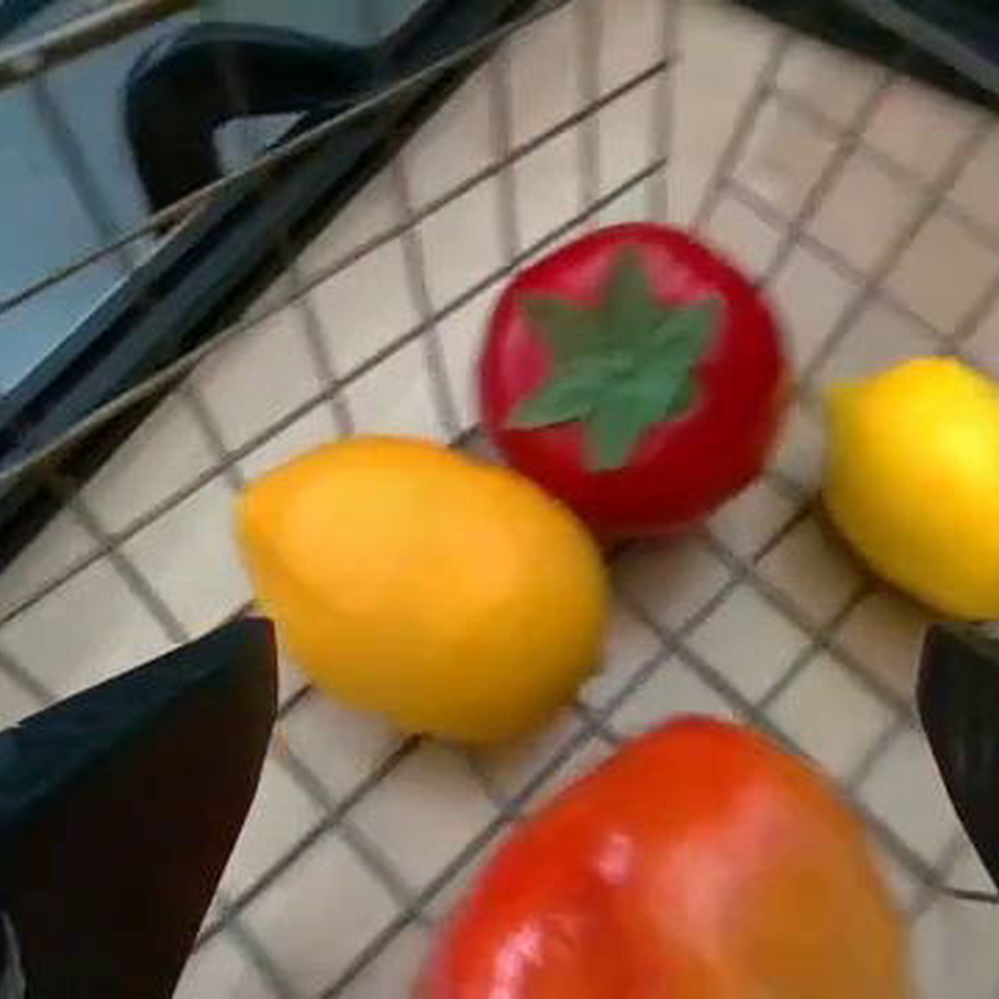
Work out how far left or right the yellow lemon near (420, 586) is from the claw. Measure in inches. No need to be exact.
1 left
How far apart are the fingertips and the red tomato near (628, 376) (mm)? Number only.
88
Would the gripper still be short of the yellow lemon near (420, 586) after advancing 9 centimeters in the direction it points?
no
